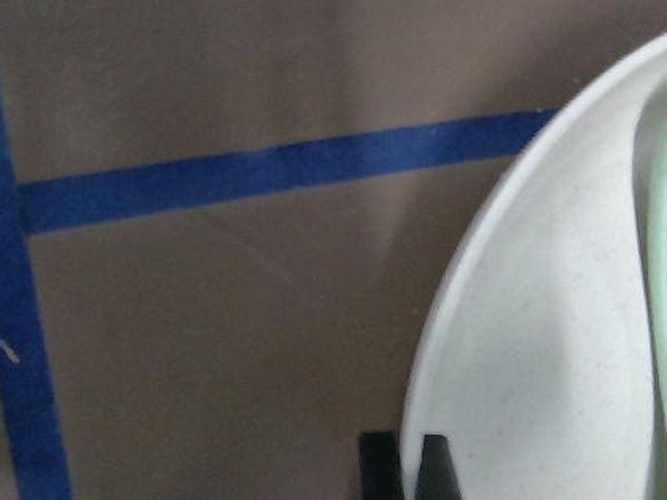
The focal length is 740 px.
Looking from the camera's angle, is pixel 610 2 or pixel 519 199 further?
pixel 610 2

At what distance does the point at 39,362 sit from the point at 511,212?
10.5cm

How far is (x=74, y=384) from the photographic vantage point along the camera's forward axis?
0.153m

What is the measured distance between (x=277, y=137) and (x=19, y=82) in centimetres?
5.3

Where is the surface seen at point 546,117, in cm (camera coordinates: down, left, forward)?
(-3.4, -5.5, 19.0)

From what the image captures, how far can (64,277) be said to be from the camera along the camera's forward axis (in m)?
0.150

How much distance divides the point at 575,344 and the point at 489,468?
36mm

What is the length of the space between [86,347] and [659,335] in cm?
13.8

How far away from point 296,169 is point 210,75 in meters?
0.028

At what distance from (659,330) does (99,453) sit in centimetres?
13.7

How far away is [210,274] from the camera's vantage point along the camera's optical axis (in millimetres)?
161

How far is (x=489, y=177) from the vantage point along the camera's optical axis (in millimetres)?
185

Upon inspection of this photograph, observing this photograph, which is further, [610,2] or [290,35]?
[610,2]

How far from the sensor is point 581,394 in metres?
0.180

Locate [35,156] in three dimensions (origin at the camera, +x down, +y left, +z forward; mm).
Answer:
(-18, 59, 146)

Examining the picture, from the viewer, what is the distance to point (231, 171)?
0.161 meters

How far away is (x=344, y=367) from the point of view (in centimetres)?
17.5

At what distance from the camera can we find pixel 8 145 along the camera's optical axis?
0.473 feet

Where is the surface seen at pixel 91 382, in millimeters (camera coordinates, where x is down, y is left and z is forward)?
(28, 50, 154)

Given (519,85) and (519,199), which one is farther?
(519,85)

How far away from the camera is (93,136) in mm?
150
